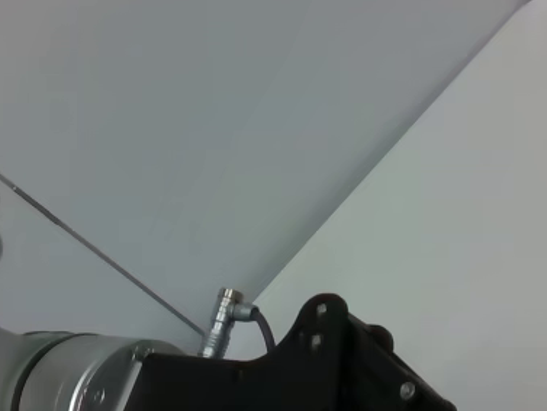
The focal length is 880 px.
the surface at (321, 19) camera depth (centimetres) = 72.2
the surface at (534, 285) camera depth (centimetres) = 53.9
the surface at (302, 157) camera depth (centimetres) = 75.1
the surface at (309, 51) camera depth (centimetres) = 72.6
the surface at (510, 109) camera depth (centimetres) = 68.8
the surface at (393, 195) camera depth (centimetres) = 71.7
